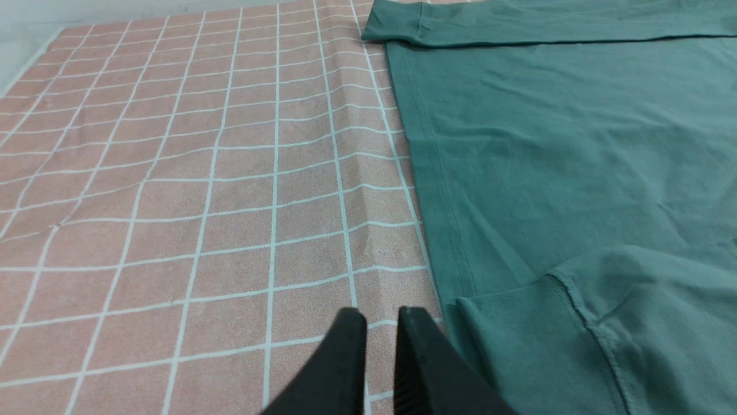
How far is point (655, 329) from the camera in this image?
248 mm

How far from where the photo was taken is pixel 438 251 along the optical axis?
0.317m

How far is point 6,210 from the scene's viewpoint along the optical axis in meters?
0.387

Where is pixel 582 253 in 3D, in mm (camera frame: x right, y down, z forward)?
(126, 23, 310)

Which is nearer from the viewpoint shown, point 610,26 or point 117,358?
point 117,358

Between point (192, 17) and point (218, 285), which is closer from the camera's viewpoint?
point (218, 285)

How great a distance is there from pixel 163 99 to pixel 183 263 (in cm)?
24.1

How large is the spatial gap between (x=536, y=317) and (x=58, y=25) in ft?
2.349

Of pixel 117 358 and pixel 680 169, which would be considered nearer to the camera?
pixel 117 358

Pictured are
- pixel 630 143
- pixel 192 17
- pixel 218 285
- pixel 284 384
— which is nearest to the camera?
pixel 284 384

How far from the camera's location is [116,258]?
336 millimetres

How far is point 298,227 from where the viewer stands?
346mm

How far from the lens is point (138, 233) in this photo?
0.354 metres

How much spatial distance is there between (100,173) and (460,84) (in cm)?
31.5

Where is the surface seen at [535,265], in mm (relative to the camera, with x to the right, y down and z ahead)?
(97, 30, 305)

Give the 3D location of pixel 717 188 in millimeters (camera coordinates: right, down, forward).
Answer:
(228, -17, 342)

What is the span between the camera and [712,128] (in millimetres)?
391

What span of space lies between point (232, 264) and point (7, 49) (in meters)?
0.558

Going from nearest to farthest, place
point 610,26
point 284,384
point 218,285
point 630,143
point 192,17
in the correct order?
point 284,384 < point 218,285 < point 630,143 < point 610,26 < point 192,17

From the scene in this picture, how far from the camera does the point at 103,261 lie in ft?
1.099

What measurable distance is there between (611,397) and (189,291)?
0.232 meters

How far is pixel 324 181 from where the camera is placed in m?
0.380

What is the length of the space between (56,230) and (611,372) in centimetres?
35.0
